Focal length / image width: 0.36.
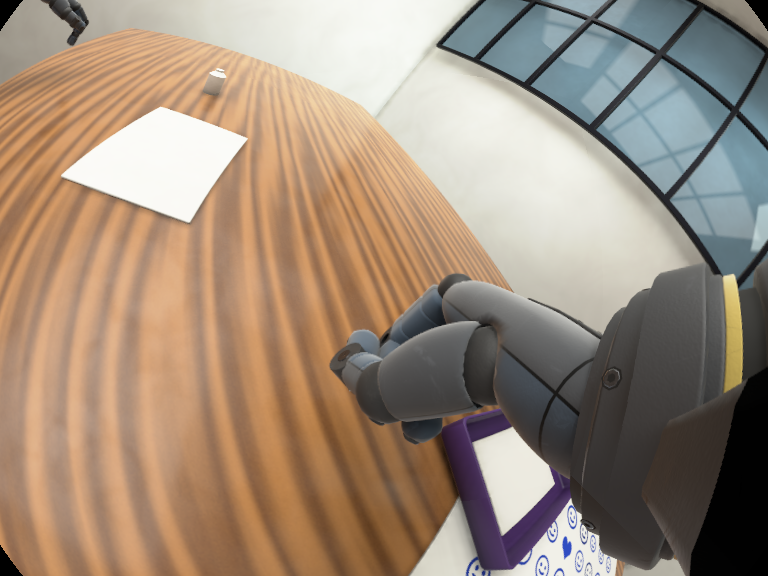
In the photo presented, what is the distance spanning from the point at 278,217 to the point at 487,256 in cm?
55.1

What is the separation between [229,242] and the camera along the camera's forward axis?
0.707 ft

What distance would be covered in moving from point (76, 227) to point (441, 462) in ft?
1.18

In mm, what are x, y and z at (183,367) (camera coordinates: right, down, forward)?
(-122, 48, 134)

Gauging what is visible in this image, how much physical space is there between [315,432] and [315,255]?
6.80 inches

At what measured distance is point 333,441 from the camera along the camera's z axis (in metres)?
0.17

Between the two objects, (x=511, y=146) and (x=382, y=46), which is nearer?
(x=511, y=146)

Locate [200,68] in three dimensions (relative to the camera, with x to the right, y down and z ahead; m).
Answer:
(-0.447, -0.535, 0.421)

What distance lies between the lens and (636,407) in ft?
0.08

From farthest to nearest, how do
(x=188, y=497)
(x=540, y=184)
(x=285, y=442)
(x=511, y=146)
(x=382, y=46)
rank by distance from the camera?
1. (x=382, y=46)
2. (x=511, y=146)
3. (x=540, y=184)
4. (x=285, y=442)
5. (x=188, y=497)

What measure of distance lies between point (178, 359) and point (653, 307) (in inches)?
8.02

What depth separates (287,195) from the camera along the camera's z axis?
312 millimetres

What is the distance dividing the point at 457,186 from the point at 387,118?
0.90 metres

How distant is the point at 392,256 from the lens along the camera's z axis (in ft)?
1.22

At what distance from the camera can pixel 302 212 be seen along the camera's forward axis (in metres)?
0.31

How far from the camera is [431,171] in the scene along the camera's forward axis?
4.824 ft

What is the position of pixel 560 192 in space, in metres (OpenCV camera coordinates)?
(0.740, -0.401, 0.959)

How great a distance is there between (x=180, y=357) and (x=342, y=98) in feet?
4.06

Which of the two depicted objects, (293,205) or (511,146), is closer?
(293,205)

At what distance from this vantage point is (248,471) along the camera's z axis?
0.12 metres

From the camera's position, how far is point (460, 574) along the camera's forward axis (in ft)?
0.42

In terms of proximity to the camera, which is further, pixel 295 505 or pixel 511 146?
pixel 511 146

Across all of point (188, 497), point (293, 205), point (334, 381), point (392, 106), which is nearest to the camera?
point (188, 497)
